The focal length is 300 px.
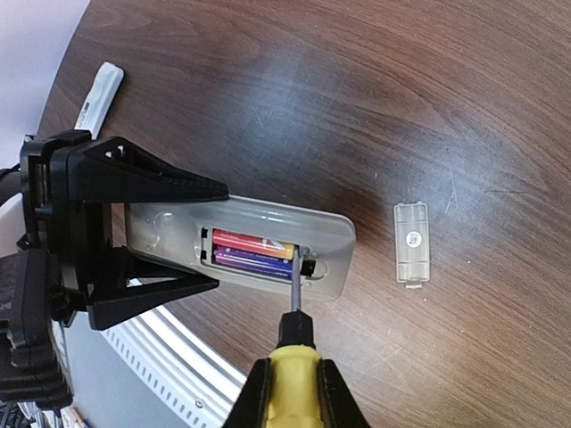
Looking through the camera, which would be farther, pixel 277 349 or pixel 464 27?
pixel 464 27

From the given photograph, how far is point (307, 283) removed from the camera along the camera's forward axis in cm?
15.2

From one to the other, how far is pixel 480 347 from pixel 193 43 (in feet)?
1.27

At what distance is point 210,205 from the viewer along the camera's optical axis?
0.15 m

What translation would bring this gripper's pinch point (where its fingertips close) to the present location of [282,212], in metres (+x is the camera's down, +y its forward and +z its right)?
(-0.054, 0.058, -0.005)

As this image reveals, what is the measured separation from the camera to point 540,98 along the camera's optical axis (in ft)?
0.53

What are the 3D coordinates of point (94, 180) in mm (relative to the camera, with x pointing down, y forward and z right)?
(-13, 110, -83)

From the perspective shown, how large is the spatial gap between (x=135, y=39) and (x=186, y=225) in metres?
0.32

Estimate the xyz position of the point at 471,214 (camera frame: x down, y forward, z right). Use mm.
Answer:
(2, 188, 128)

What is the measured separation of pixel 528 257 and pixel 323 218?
0.16 m

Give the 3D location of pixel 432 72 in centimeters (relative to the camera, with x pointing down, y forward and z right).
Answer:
(-10.5, 19.5, 10.8)

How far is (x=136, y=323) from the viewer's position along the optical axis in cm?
31.0

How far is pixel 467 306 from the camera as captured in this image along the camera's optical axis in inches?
7.43

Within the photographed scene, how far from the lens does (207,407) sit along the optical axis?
0.903ft

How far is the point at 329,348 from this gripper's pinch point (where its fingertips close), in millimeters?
150

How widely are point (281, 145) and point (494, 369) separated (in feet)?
0.83

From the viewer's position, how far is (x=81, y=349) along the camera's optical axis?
372mm

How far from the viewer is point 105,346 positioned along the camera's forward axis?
0.34 m

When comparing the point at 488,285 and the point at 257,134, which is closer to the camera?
the point at 488,285

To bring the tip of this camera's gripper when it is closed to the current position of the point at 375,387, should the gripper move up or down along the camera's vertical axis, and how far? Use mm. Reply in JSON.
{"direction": "down", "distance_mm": 89}

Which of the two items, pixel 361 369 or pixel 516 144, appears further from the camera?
pixel 361 369

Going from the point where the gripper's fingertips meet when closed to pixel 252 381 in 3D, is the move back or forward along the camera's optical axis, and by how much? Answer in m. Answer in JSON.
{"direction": "back", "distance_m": 0.018}

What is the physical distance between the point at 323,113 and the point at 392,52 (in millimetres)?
76

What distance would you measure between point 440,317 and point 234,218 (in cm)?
16.5

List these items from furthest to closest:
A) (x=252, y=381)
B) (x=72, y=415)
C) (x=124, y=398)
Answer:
(x=72, y=415)
(x=124, y=398)
(x=252, y=381)

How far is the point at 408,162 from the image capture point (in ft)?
0.67

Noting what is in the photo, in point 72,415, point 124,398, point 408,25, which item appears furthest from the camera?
point 72,415
